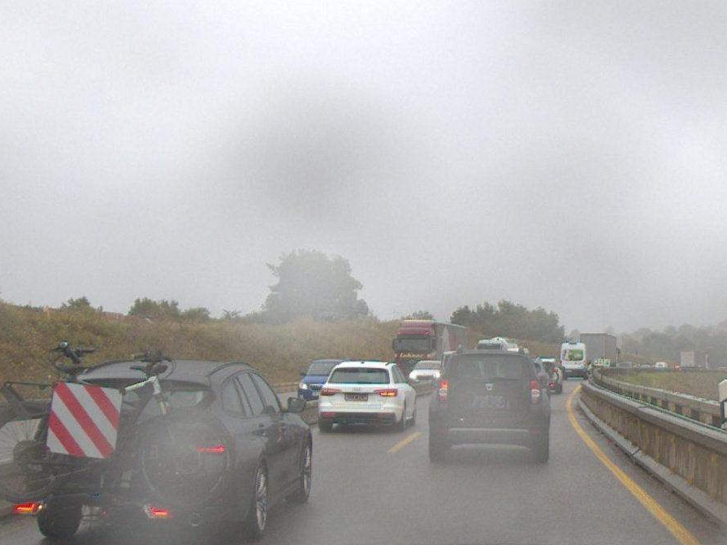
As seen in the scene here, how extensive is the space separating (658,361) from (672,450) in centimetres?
90

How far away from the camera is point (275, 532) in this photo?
920 centimetres

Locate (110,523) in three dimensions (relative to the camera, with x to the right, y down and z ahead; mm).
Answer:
(-1735, 1646, 9127)

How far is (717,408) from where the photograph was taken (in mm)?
13237

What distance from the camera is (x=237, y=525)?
9261 mm

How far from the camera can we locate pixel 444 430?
18.6m

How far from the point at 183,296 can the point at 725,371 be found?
6.41m

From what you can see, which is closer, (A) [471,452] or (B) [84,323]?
(A) [471,452]

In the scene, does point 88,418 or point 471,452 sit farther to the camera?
point 471,452

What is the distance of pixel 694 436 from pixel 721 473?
1.52 ft

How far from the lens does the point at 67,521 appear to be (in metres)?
9.12

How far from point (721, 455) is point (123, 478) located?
6643 millimetres

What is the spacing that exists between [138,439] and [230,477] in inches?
30.4

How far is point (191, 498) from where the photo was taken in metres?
9.26

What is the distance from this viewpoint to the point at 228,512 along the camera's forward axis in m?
9.17

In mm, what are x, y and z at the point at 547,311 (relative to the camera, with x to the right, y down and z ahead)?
(1922, 381, 13565)

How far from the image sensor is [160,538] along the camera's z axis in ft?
29.9

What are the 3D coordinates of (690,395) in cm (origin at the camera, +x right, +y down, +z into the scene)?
(338, 121, 1330)

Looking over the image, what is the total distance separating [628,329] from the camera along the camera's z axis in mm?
13483

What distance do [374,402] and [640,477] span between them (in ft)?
43.6

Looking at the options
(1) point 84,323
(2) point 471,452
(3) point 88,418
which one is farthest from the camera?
(1) point 84,323

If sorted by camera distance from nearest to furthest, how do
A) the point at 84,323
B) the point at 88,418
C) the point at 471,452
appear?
1. the point at 88,418
2. the point at 471,452
3. the point at 84,323
